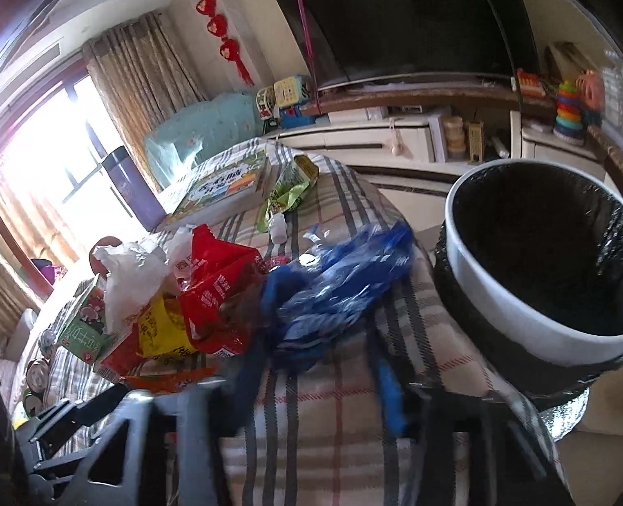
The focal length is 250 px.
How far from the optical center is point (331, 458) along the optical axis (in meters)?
0.093

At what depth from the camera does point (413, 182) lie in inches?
43.85

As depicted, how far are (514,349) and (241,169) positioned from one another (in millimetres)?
436

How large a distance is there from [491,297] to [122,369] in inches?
11.99

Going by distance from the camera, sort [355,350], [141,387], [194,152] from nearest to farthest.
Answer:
[355,350]
[141,387]
[194,152]

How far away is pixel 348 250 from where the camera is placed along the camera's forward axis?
5.44 inches

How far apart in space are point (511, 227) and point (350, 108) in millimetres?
1111

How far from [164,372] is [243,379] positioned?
0.465 ft

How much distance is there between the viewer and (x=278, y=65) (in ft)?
4.840

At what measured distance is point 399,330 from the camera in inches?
4.96

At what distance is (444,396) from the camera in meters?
0.064

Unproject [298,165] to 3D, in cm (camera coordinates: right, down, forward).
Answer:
(-1.6, -11.2, 30.7)

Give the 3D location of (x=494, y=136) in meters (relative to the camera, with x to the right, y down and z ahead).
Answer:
(0.879, -0.585, 0.878)

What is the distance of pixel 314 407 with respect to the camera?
11.7cm

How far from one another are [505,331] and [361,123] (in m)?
1.231

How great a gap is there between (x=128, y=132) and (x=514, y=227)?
260.6 cm

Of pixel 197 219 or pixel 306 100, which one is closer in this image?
pixel 197 219

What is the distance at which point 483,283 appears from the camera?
0.109m

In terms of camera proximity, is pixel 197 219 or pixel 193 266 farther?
pixel 197 219

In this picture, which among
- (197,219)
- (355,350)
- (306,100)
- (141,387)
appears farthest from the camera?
(306,100)

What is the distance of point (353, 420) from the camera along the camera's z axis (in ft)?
0.343

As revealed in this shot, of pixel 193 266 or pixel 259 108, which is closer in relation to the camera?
pixel 193 266

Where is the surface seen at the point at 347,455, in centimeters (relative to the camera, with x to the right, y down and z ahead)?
(1.7, 9.7, 9.1)
